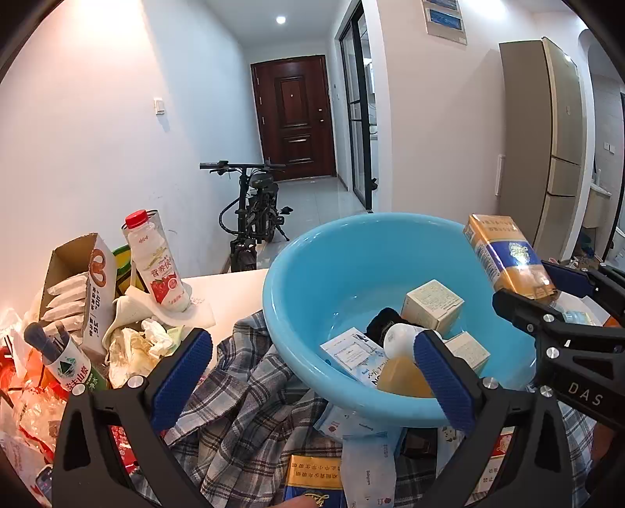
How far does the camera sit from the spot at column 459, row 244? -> 11.6 inches
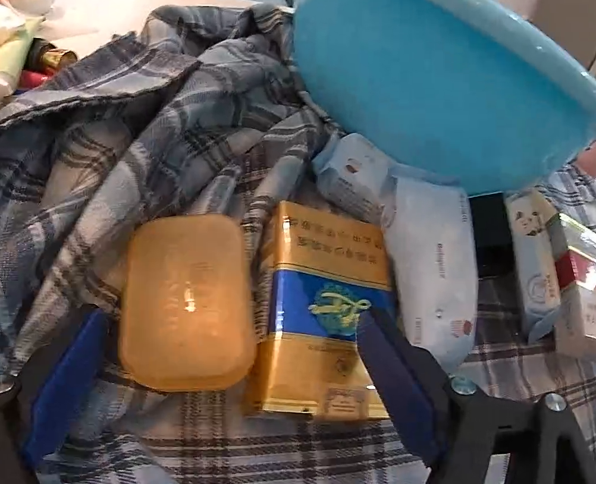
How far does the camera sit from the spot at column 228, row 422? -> 4.5 inches
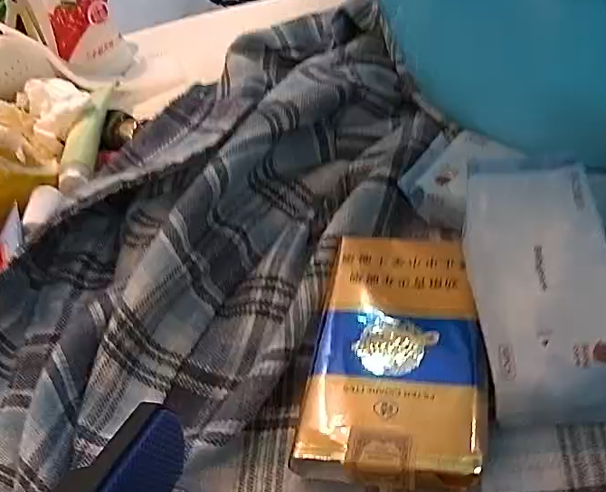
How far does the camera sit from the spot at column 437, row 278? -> 7.2 inches
